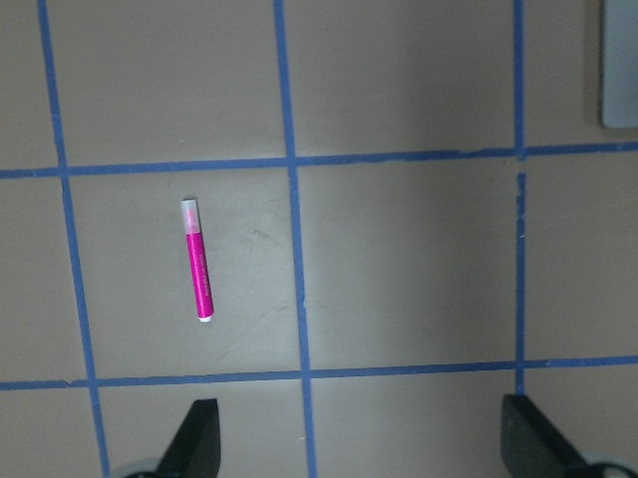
Question: Under 97 centimeters from the camera, the point at (348,44)?
Answer: yep

Question: What's the distance from my viewpoint to the point at (252,252)?
Answer: Somewhere near 50.0 centimeters.

Question: Tell me how far into the scene the point at (104,382) sits, measured from the camera.
Answer: I'd estimate 52.4 centimeters.

Question: the depth at the point at (504,324)?
Answer: Looks like 51.5 centimeters.

Question: Measure how far the point at (258,433) and the point at (104,382) are from each other.
Answer: Approximately 18.5 centimeters.

Question: Camera distance of the point at (47,240)?
Answer: The point at (47,240) sits about 49.6 centimeters away.

